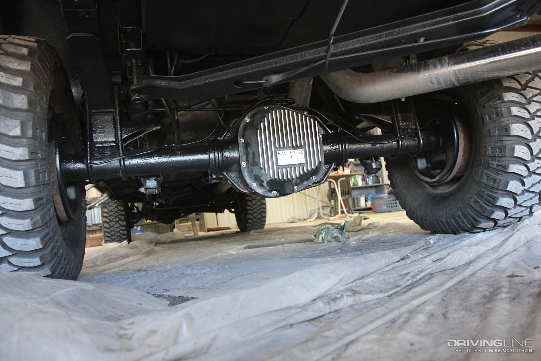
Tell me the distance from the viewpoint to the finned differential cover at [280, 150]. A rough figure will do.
167 cm

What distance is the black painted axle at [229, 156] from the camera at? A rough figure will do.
167 cm

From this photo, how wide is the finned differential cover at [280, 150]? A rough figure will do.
33 cm

